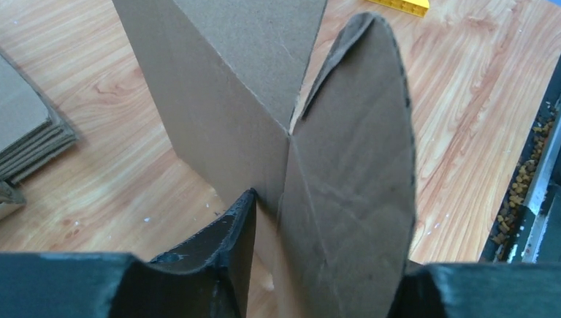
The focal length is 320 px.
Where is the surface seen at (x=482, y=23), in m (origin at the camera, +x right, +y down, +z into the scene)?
(0.293, -0.197, 0.450)

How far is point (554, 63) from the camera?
16.77 inches

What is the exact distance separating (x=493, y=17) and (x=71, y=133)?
0.56 meters

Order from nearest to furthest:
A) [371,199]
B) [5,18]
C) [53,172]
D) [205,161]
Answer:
[371,199], [205,161], [53,172], [5,18]

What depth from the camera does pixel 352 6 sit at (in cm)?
42.5

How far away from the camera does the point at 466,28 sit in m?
0.44

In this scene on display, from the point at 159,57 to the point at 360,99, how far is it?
0.454 ft

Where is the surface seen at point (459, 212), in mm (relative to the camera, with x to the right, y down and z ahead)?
(167, 50, 291)

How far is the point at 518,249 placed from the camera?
28.0 centimetres

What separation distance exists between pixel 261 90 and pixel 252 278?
173mm

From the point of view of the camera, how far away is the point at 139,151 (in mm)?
278

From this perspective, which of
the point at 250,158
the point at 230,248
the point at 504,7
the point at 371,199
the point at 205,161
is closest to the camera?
the point at 371,199

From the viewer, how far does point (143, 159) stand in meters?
0.28

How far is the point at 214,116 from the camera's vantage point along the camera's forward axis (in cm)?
15.0

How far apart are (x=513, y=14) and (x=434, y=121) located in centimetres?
29.2

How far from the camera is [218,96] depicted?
0.13m

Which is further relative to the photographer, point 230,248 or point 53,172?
point 53,172

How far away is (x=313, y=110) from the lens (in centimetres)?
8.0

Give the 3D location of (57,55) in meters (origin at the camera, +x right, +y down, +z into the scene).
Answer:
(-0.225, -0.105, 0.318)

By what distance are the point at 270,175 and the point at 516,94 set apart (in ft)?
1.32

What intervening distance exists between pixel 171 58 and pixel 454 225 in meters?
0.27

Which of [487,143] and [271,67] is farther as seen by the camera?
[487,143]

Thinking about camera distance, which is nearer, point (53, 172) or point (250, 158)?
point (250, 158)
